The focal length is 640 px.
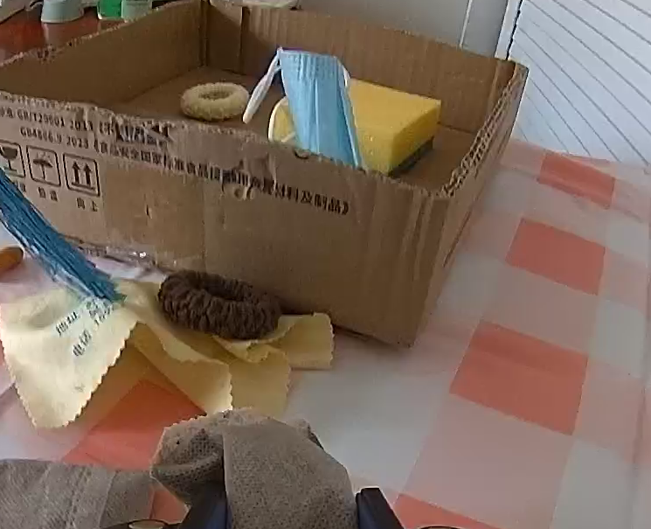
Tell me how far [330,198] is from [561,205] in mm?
225

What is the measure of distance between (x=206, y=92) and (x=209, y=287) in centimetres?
21.3

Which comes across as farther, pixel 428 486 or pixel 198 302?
pixel 198 302

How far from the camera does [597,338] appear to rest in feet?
0.99

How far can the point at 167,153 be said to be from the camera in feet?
0.85

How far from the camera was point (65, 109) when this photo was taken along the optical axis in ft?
0.87

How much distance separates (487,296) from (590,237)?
0.367 feet

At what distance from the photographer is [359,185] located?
0.777ft

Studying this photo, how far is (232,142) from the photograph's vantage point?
0.25m

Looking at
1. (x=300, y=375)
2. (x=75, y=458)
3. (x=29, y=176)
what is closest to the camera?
(x=75, y=458)

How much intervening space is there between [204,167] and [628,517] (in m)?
0.21

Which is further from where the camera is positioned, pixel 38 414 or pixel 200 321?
pixel 200 321

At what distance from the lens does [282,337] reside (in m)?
0.26

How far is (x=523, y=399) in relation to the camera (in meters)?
0.26

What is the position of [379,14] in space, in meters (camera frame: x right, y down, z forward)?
(0.093, -0.421, 1.037)

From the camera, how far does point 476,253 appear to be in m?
0.35

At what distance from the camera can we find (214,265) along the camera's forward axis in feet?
0.93

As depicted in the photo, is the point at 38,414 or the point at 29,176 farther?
the point at 29,176

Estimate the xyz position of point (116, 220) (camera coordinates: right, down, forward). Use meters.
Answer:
(-0.096, -0.022, 0.291)

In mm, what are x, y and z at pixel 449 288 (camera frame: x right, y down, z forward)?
(61, 11, 318)

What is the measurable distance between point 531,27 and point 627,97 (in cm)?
35.5

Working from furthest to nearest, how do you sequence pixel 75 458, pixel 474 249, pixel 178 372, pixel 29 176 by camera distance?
1. pixel 474 249
2. pixel 29 176
3. pixel 178 372
4. pixel 75 458

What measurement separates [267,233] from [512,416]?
0.12 m
